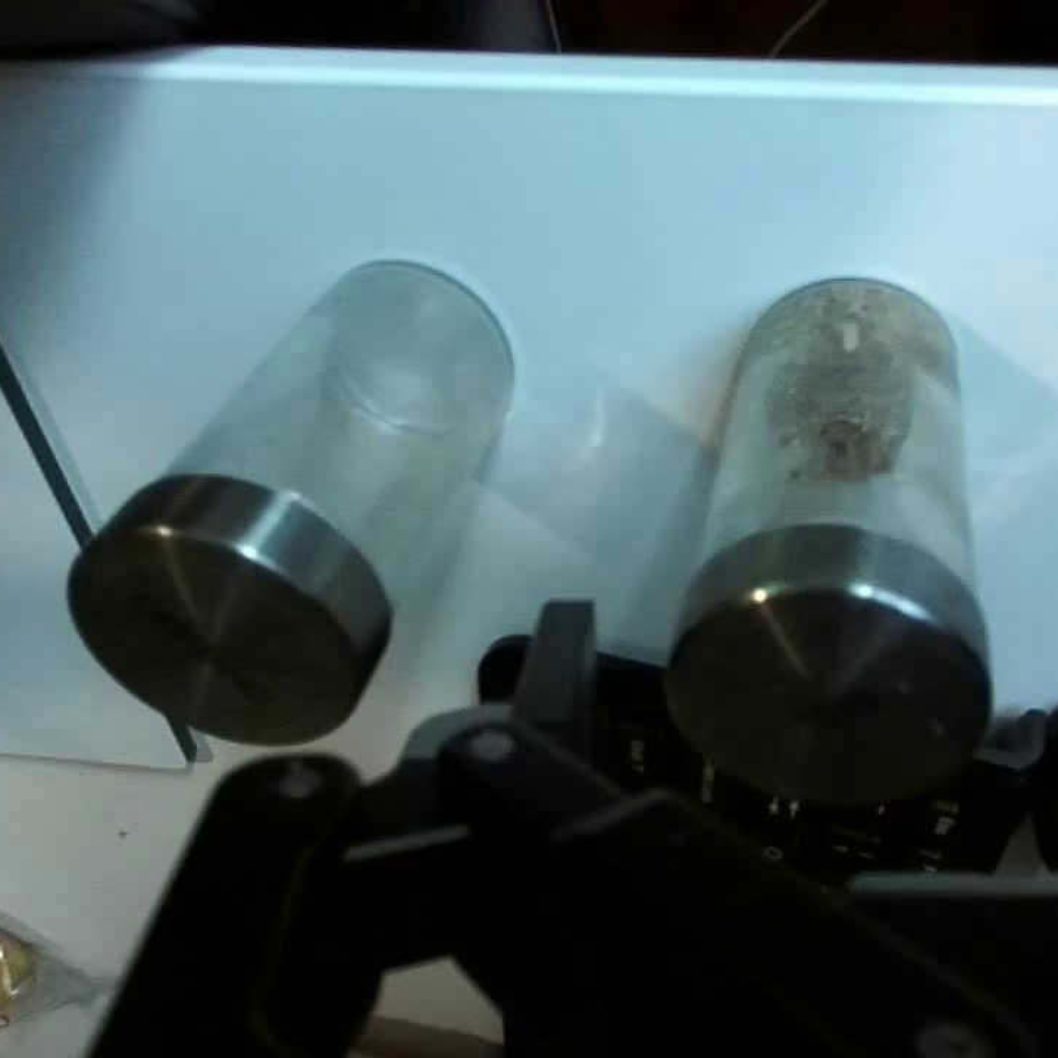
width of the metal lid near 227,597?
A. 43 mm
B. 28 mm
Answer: A
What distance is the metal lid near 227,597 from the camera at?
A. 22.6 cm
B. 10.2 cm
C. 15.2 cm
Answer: C
